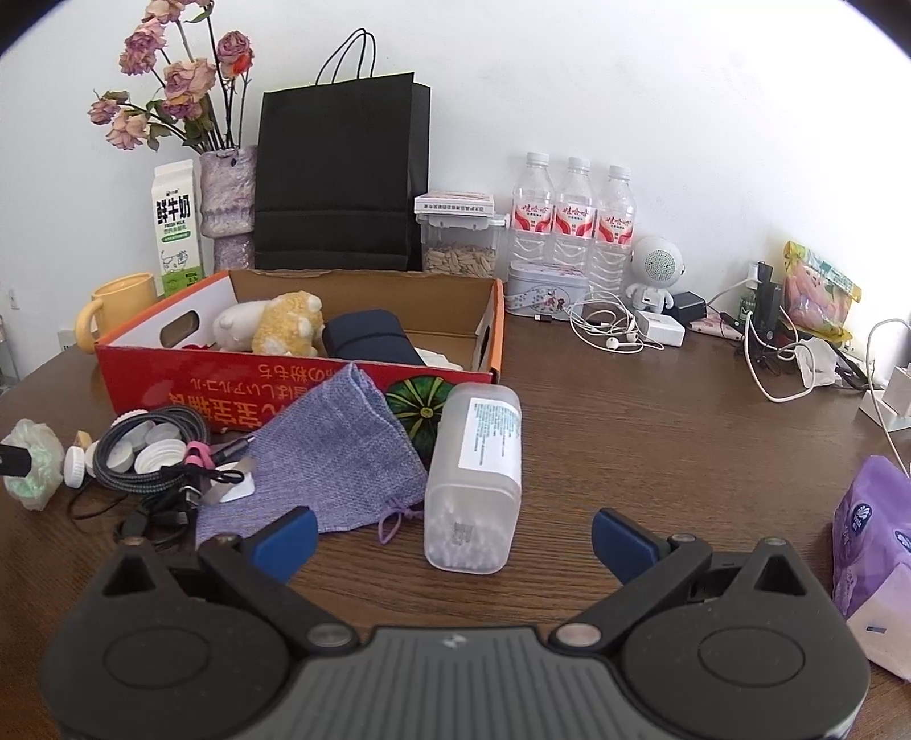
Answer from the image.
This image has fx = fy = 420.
(1) Compute the real length of the frosted plastic box at 472,499. I need it in centimeters. Answer in a sentence.
Solution: Lengthwise, the frosted plastic box at 472,499 comes in at around 9.9 centimetres.
(2) How wide is the frosted plastic box at 472,499 where the fingers would close on it (centimeters)? Answer in a sentence.
Solution: Edge to edge, the frosted plastic box at 472,499 spans 3.9 centimetres.
(3) Can you tell how far the purple cloth at 336,453 is from the camera (centimeters)? Answer in a sentence.
Solution: In this image, the depth of the purple cloth at 336,453 is roughly 24.5 centimetres.
(4) Of the two, the frosted plastic box at 472,499 and the plush at 289,330, which is closest to the camera? Answer in a sentence.
Solution: Of the plush at 289,330 and the frosted plastic box at 472,499, the one nearer the lens is the frosted plastic box.
